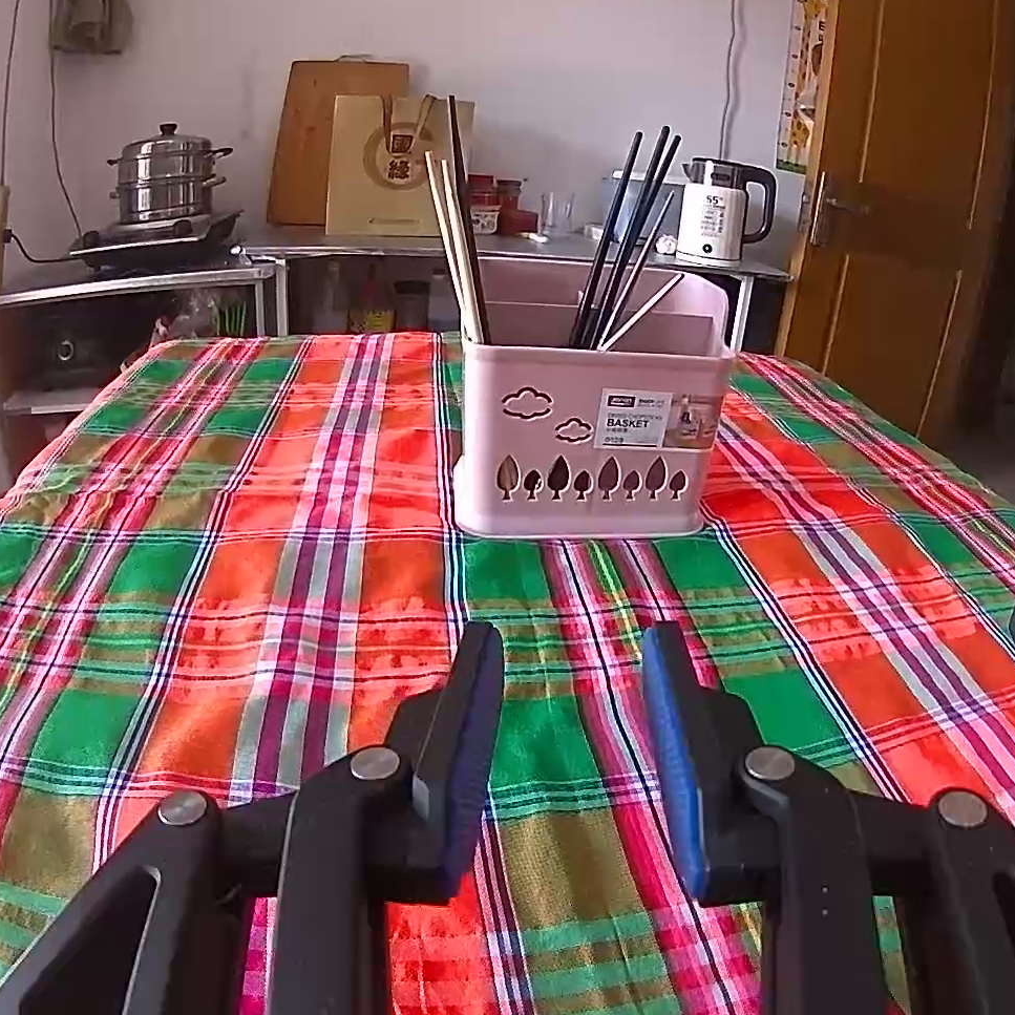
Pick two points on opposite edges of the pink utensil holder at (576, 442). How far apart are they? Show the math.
Real size ≈ 13.8 cm
Opposite edges: (464, 395), (719, 414)
Size in pixels = √((719 − 464)² + (414 − 395)²) = 256 px
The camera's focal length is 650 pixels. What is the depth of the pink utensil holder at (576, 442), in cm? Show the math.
Depth = focal length × real size ÷ size in pixels = 650 × 13.8 ÷ 256 = 35.0 cm
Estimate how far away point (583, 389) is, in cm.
33.0
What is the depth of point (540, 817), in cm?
20.2
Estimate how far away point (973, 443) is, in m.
2.68
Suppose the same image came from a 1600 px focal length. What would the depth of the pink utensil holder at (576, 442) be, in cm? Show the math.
Depth = focal length × real size ÷ size in pixels = 1600 × 13.8 ÷ 256 = 86.2 cm
